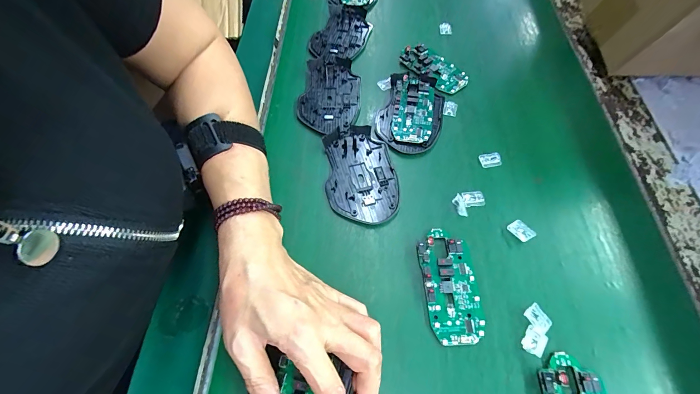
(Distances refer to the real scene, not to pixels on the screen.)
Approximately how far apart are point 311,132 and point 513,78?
28.5 cm

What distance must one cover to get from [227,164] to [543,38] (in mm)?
451

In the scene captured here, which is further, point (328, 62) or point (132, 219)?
point (328, 62)

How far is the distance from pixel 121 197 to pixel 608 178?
0.423m

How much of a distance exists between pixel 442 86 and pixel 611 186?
21.0 cm

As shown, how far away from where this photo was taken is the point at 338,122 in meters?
0.362

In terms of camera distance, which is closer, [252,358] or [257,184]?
[252,358]

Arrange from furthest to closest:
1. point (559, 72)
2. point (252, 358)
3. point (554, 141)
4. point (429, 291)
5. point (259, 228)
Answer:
1. point (559, 72)
2. point (554, 141)
3. point (429, 291)
4. point (259, 228)
5. point (252, 358)

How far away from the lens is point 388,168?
0.334 meters

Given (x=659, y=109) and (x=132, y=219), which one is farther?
(x=659, y=109)

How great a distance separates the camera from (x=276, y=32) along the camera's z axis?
1.442ft

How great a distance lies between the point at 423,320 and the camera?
264mm

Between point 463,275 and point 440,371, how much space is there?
80 millimetres

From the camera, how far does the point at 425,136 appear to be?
34.5 cm

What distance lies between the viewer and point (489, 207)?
31.3cm

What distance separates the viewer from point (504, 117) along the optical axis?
372mm

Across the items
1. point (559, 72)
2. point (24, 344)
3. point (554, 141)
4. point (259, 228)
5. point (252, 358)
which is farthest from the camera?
point (559, 72)

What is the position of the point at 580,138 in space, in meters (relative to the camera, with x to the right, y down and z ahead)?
(0.255, -0.065, 0.342)

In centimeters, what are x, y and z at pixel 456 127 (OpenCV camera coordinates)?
(12.7, -8.2, 36.8)

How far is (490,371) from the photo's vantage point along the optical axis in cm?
24.1

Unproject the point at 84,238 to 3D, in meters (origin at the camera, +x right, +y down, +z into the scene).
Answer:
(-0.137, 0.022, 0.164)

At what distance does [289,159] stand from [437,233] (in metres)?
0.174

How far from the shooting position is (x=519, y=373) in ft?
0.787
